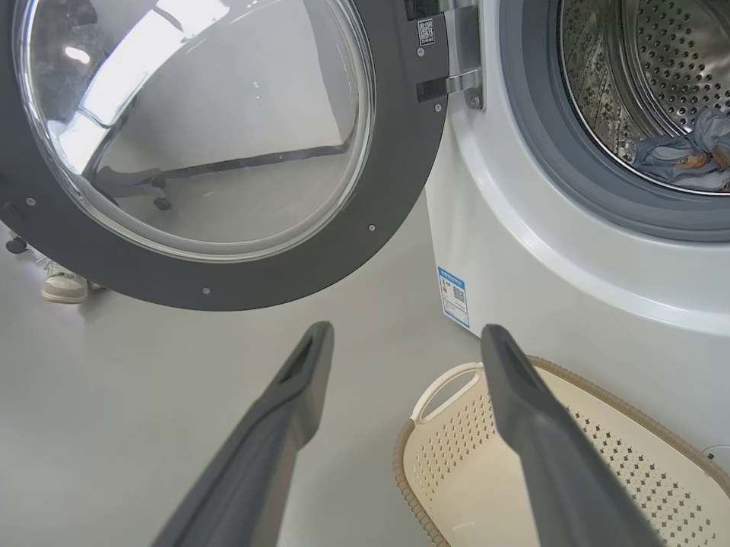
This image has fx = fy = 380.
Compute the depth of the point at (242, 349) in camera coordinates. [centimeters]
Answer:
Roughly 74.1 centimeters from the viewpoint.
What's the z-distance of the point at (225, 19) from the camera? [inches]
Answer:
12.4 inches or so.
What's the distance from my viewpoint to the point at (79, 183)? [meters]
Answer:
Approximately 0.336 meters.
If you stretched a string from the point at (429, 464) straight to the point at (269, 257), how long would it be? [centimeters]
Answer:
Close to 28.0 centimeters.
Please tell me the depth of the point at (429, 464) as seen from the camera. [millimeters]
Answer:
Roughly 393 millimeters.
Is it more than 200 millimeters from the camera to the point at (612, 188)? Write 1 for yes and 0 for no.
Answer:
1
